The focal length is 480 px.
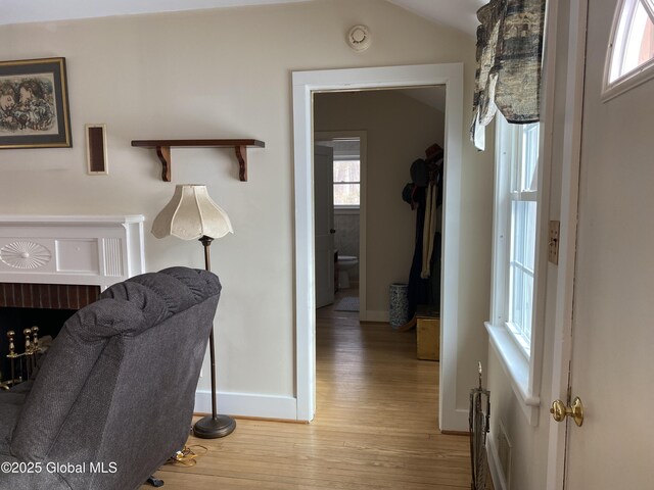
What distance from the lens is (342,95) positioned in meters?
4.88

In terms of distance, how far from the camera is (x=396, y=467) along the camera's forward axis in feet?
7.86

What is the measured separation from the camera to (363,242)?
16.0ft

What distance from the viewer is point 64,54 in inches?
112

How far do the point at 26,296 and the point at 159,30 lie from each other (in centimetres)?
178

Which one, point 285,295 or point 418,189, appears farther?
point 418,189

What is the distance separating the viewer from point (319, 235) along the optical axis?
545 centimetres

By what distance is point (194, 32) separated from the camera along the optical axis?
271 cm

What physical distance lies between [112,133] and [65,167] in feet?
1.27

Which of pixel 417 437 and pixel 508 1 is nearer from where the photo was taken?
pixel 508 1

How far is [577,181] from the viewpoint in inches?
43.9

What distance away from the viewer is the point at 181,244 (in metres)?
2.85

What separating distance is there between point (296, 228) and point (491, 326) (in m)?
1.16

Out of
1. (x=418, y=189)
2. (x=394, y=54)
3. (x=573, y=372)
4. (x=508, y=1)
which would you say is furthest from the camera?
(x=418, y=189)

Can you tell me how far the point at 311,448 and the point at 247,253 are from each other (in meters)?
1.13

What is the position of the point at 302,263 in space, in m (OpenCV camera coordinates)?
(-0.14, 0.11, 2.75)

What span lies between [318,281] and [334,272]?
74 centimetres

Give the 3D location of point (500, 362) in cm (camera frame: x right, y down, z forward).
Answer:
(77, 53, 215)

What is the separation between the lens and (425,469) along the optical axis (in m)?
2.38

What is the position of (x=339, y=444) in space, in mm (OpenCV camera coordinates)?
(69, 1084, 2615)

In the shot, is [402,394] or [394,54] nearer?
[394,54]

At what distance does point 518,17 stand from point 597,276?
0.83m

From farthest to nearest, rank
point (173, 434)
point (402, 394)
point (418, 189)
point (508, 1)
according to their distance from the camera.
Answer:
point (418, 189) > point (402, 394) > point (173, 434) > point (508, 1)
